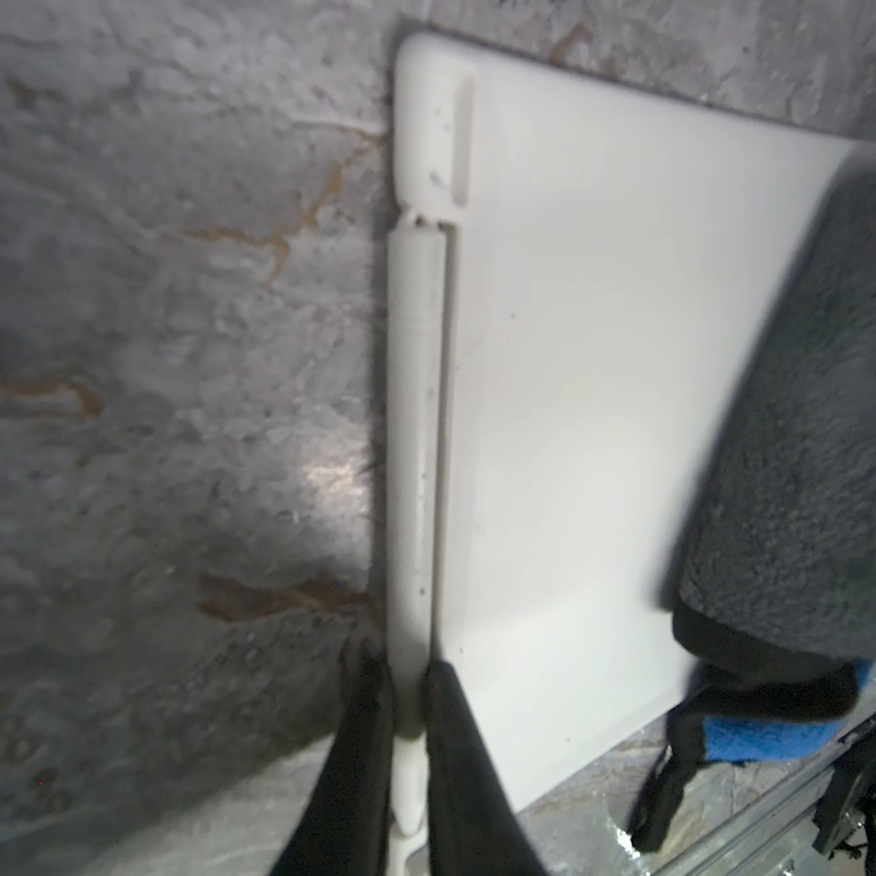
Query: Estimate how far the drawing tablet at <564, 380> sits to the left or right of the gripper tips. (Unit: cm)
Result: 2.7 cm to the right
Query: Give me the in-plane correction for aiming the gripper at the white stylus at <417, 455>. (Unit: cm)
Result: 0.1 cm to the right, 5.0 cm up
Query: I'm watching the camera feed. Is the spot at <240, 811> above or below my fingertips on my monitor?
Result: below
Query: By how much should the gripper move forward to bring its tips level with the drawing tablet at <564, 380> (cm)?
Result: 1.9 cm
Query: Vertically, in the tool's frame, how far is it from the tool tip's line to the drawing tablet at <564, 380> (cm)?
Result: 5.5 cm up
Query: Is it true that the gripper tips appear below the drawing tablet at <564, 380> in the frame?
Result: yes
